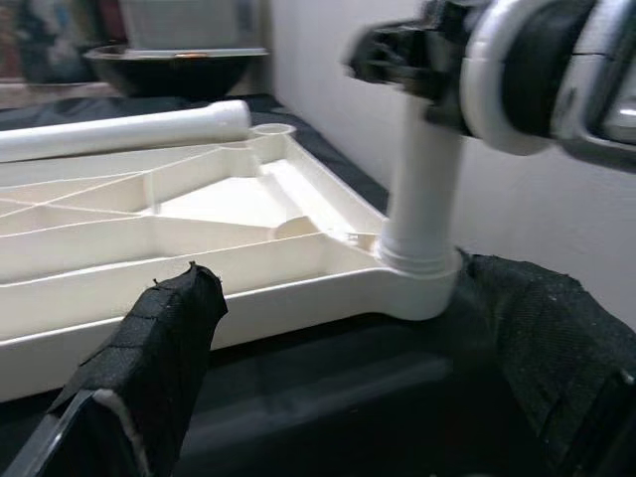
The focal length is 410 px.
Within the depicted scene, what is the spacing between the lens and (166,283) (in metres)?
0.085

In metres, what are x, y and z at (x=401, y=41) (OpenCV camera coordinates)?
(0.035, -0.088, 0.179)

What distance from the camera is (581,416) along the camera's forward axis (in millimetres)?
66

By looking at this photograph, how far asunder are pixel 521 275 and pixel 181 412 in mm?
72

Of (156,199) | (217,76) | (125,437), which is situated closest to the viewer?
(125,437)

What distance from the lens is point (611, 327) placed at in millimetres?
66

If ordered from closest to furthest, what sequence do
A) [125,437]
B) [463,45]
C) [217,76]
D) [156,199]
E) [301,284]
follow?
[125,437] → [463,45] → [301,284] → [156,199] → [217,76]

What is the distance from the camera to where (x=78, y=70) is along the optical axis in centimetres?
101.0

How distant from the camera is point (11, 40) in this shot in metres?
0.945

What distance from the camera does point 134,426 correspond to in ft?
0.202

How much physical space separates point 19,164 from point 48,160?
0.024 metres

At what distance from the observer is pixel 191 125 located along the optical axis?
1.463 ft

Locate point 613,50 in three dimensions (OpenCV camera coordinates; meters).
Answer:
(0.082, -0.053, 0.114)

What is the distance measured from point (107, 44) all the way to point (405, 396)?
1.169 m

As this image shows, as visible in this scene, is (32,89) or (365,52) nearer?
(365,52)

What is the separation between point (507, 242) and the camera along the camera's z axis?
344 millimetres

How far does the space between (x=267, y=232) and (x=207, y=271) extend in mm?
190

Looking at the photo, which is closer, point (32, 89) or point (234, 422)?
point (234, 422)

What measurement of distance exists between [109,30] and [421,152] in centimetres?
112.9

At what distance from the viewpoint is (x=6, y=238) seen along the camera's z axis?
0.873 ft

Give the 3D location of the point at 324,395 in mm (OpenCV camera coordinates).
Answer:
(1, 83, 215)

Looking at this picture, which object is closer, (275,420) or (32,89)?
(275,420)

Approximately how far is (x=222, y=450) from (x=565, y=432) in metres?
0.161
